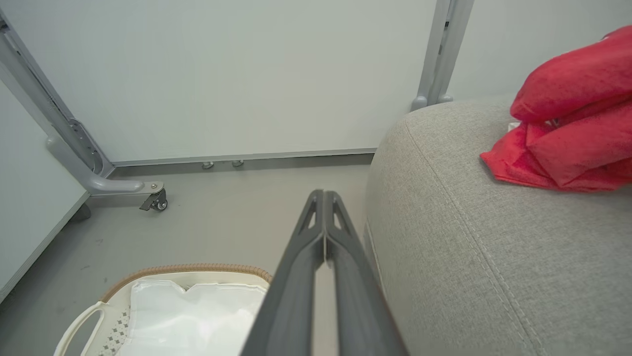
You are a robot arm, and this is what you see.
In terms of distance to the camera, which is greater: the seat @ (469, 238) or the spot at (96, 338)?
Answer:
It would be the spot at (96, 338).
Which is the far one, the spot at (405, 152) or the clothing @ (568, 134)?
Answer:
The spot at (405, 152), by depth.
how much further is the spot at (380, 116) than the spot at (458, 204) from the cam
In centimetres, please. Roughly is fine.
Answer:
Roughly 43cm farther from the camera.
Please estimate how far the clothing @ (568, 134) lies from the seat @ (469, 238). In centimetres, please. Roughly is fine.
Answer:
About 12cm apart.
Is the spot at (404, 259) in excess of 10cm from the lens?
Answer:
Yes.
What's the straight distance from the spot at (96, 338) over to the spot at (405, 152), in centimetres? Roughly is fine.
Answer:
53cm or so.
